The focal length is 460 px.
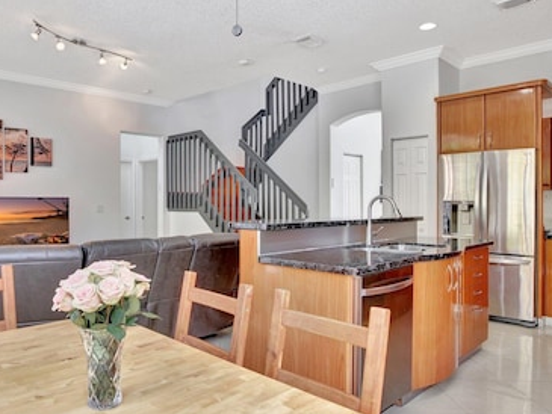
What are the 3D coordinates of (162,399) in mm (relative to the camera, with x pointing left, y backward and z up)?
(294, -1130, -497)

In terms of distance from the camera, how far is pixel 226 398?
115 centimetres

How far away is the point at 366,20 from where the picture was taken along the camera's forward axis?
14.5 feet

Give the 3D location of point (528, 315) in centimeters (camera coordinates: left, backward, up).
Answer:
(-239, -480, -105)

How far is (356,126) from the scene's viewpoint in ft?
25.4

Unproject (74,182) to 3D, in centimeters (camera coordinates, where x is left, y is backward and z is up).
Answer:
(297, -638, 37)

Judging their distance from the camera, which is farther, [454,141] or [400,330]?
[454,141]

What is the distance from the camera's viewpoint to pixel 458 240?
3.96m

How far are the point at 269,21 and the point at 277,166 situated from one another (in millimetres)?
2956

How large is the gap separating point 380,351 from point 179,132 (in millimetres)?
6945

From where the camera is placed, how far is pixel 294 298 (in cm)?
264

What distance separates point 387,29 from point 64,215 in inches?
186

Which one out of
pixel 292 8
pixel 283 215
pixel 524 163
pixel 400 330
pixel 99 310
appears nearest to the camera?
pixel 99 310

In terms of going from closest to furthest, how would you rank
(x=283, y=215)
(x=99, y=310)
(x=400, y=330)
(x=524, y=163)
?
1. (x=99, y=310)
2. (x=400, y=330)
3. (x=524, y=163)
4. (x=283, y=215)

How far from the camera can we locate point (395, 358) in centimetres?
262

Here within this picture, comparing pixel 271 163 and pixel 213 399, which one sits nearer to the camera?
pixel 213 399

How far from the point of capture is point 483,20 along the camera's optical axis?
4552 millimetres

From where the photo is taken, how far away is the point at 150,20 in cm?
417

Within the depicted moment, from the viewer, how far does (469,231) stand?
16.9 ft

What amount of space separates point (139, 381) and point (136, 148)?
8734mm

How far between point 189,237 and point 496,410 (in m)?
2.24

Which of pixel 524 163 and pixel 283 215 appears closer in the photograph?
pixel 524 163

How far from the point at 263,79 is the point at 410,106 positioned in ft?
6.84
